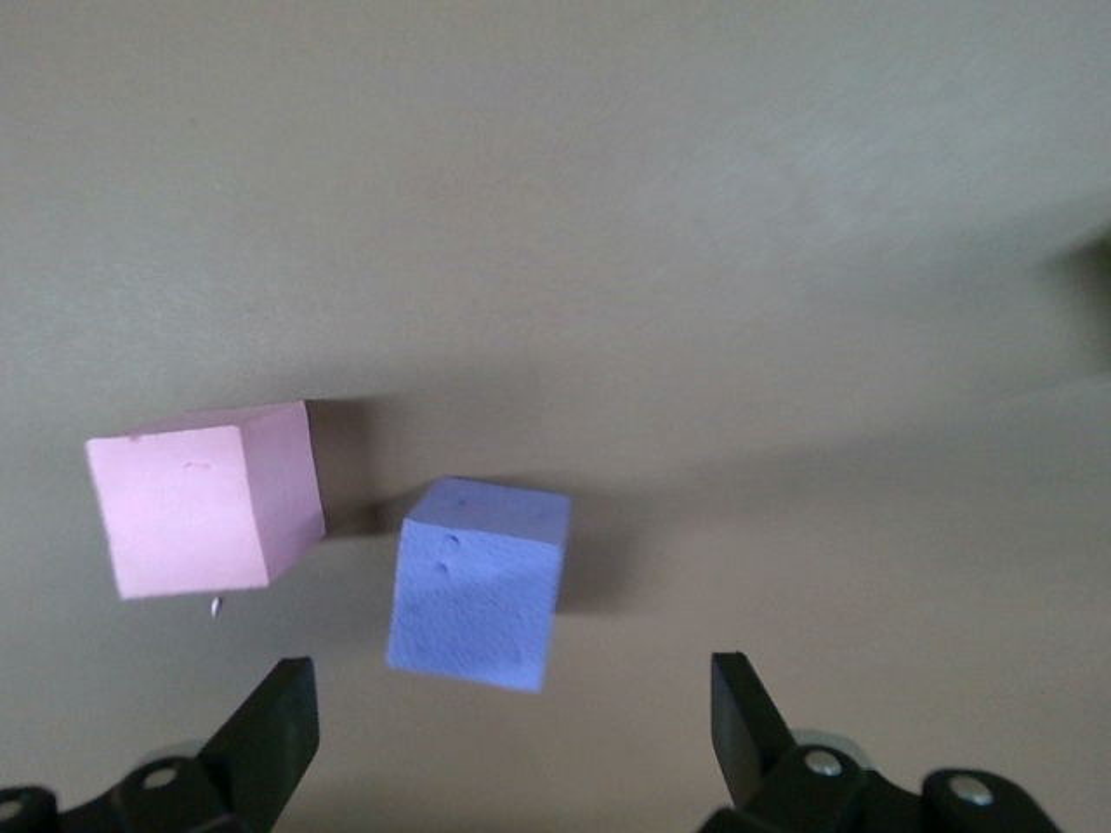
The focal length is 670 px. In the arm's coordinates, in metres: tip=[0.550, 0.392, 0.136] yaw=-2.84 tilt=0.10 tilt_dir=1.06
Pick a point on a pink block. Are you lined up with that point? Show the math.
Pink block: at (205, 497)
Going straight down, the gripper lands at: (540, 556)
Error right in the picture ≈ -0.122 m
Error up in the picture ≈ 0.018 m
Picture right, in the arm's axes = (cos(yaw), sin(yaw)) = (cos(-2.84), sin(-2.84)) = (-0.955, -0.297)
Picture up, in the arm's axes = (-sin(yaw), cos(yaw)) = (0.297, -0.955)
Move = error right × picture right + error up × picture up = -0.122 × (-0.955, -0.297) + 0.018 × (0.297, -0.955) = (0.122, 0.019) m
Target = tip + move = (0.550, 0.392) + (0.122, 0.019) = (0.672, 0.411) m
Distance to move = √(0.122² + 0.019²) = 0.123 m
Lined up (within 0.02 m)? 0.123 ≥ 0.02, so no
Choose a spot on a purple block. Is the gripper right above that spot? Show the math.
Purple block: at (478, 585)
Going straight down, the gripper lands at: (540, 556)
Error right in the picture ≈ -0.022 m
Error up in the picture ≈ -0.010 m
Picture right, in the arm's axes = (cos(yaw), sin(yaw)) = (cos(-2.84), sin(-2.84)) = (-0.955, -0.297)
Picture up, in the arm's axes = (-sin(yaw), cos(yaw)) = (0.297, -0.955)
Move = error right × picture right + error up × picture up = -0.022 × (-0.955, -0.297) + (-0.010) × (0.297, -0.955) = (0.018, 0.016) m
Target = tip + move = (0.550, 0.392) + (0.018, 0.016) = (0.568, 0.408) m
Distance to move = √(0.018² + 0.016²) = 0.024 m
Lined up (within 0.02 m)? 0.024 ≥ 0.02, so no
